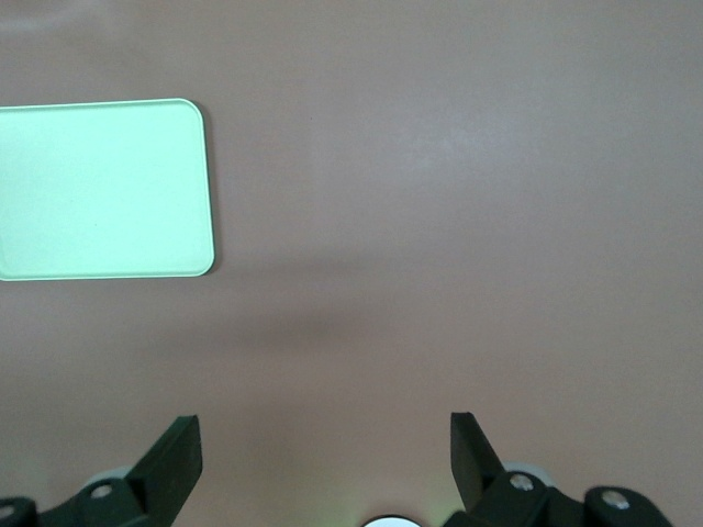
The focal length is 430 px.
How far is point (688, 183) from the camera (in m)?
0.60
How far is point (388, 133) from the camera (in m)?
0.62
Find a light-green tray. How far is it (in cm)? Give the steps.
Position in the image: (105, 197)
Edges: (103, 104), (107, 277)
Size in the image = √((107 − 103)² + (277 − 104)²) = 173 px
Actual size ≈ 26.6 cm
Distance from the camera = focal length × actual size ÷ size in the image = 430 × 26.6 ÷ 173 = 66.1 cm
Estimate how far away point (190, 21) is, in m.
0.61
